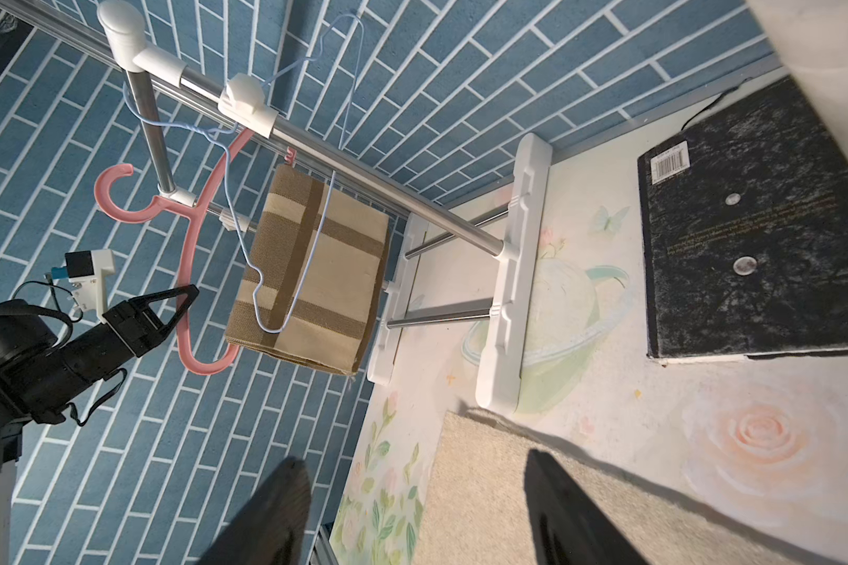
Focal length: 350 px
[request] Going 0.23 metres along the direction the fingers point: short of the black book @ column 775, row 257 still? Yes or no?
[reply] No
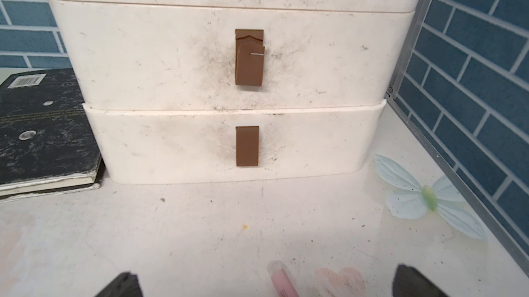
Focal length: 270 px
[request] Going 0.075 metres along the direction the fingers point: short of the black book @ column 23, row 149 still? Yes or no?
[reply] Yes
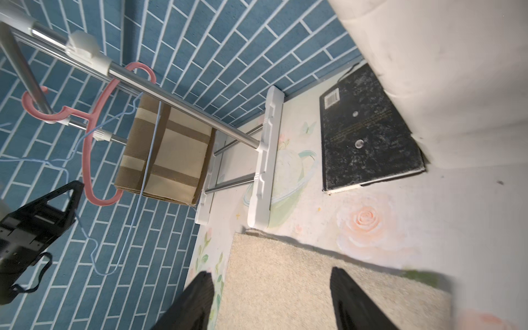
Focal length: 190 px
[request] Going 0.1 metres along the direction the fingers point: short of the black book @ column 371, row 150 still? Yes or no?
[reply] Yes
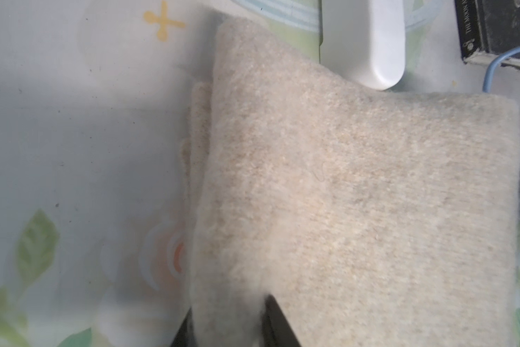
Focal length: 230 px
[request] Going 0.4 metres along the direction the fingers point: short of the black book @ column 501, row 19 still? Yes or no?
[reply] No
